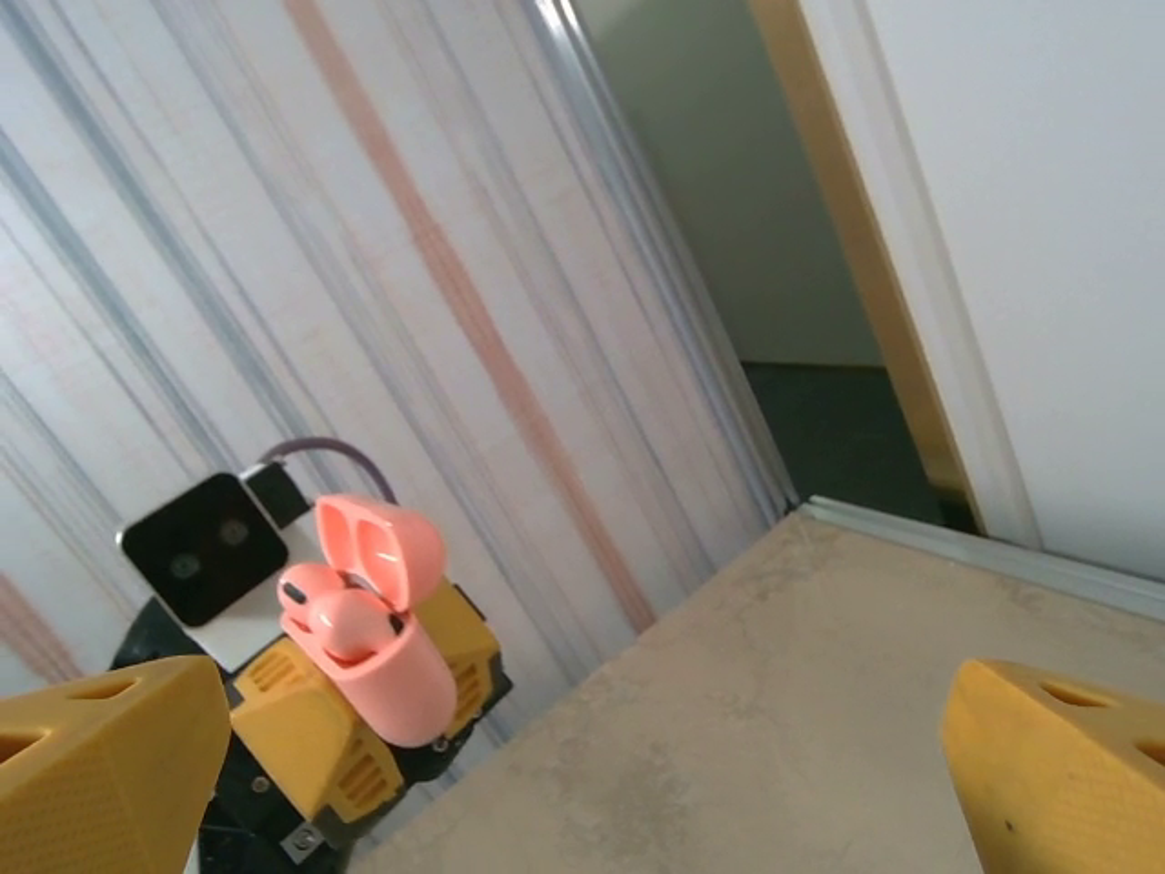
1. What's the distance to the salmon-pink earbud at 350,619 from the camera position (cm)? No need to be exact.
15 cm.
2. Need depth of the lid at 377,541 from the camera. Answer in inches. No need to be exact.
Looks like 6 in.
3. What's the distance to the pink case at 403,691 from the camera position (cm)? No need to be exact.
It's roughly 15 cm from the lens.
